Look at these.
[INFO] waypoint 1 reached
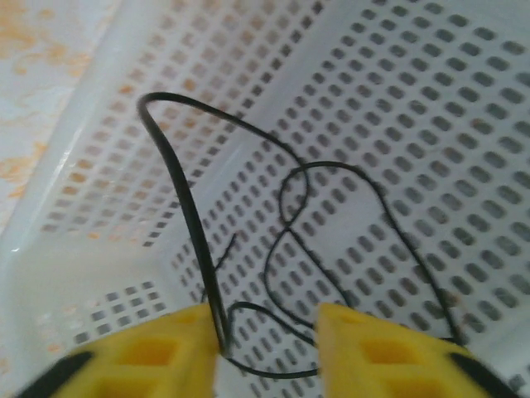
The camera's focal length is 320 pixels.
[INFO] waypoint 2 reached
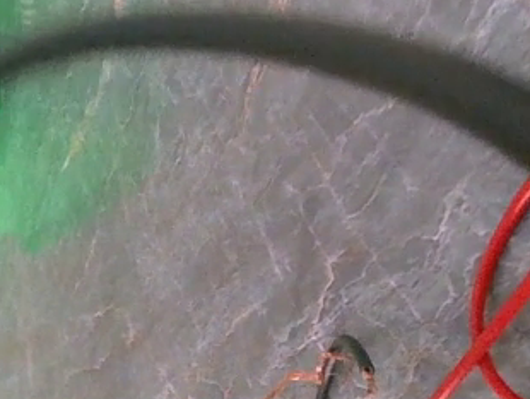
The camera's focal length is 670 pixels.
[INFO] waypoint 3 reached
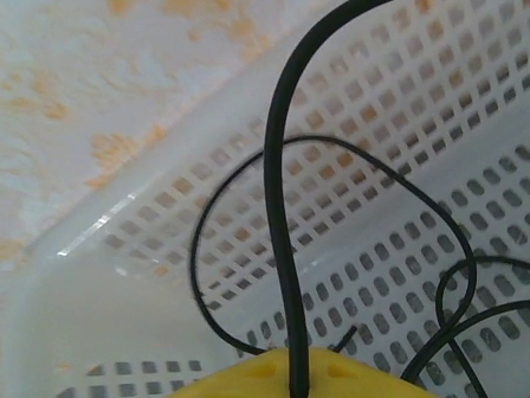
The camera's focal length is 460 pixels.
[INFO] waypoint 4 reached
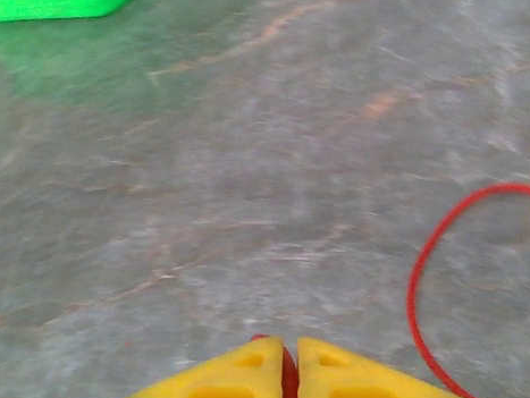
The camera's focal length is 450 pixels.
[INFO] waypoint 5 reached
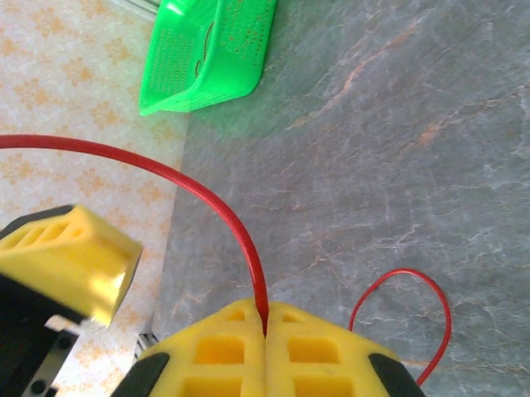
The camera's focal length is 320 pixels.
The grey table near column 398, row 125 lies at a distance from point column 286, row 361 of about 25.5cm.
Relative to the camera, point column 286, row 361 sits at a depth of 6.1cm.
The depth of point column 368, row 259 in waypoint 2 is 17.4cm.
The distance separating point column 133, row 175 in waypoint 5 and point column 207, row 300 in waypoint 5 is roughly 36.1cm.
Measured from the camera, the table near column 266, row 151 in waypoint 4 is 25.6cm away.
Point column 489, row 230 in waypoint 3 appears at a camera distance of 20.9cm.
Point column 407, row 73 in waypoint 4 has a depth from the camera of 23.7cm.
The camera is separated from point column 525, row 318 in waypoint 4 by 16.1cm.
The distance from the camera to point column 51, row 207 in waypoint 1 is 19.7cm.
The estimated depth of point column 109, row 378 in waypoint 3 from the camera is 21.0cm.
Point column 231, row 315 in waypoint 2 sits 23.0cm from the camera.
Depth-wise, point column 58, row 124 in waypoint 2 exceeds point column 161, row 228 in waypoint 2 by 8.7cm.
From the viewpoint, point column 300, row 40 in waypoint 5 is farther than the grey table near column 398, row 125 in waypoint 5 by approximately 13.6cm.
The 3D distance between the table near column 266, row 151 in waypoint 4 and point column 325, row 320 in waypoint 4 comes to 10.4cm.
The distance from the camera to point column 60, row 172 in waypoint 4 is 33.4cm.
